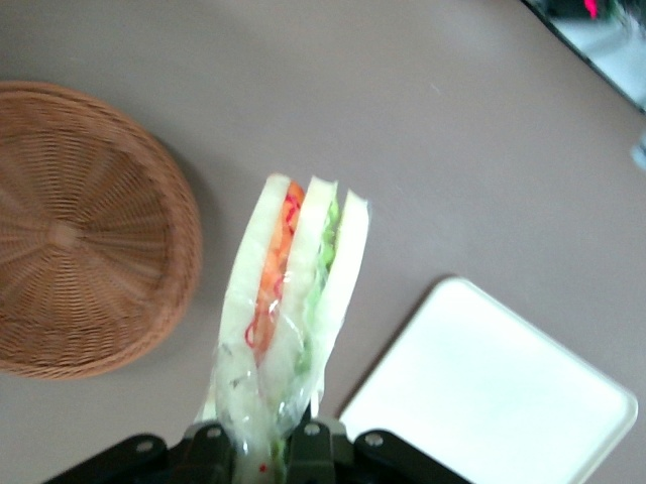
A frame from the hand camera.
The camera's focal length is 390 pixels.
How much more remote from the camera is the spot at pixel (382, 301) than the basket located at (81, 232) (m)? Roughly 0.069 m farther from the camera.
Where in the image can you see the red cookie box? This photo doesn't show any red cookie box.
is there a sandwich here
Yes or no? Yes.
